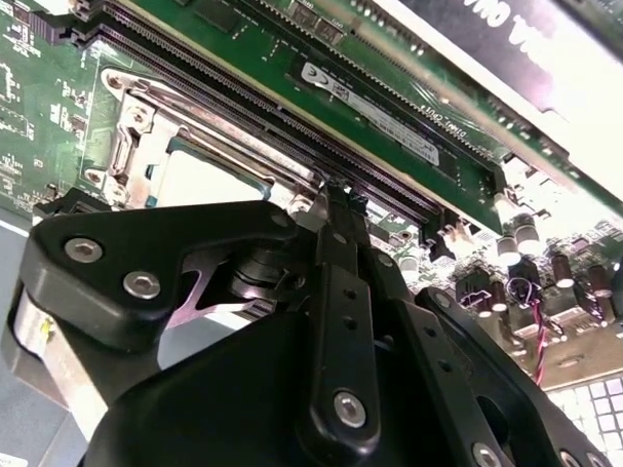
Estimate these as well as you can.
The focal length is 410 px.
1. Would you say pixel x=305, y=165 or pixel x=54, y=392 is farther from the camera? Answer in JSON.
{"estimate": "pixel x=305, y=165"}
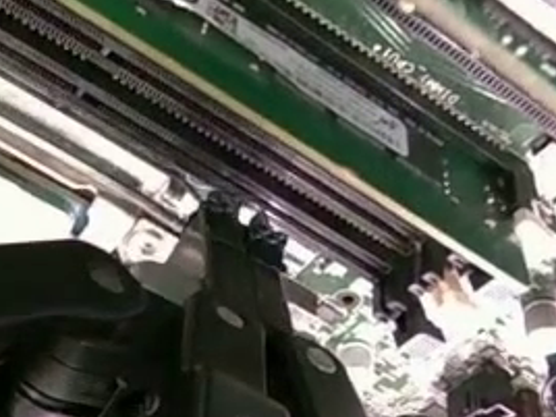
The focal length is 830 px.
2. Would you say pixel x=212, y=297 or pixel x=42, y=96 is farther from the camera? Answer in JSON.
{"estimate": "pixel x=42, y=96"}
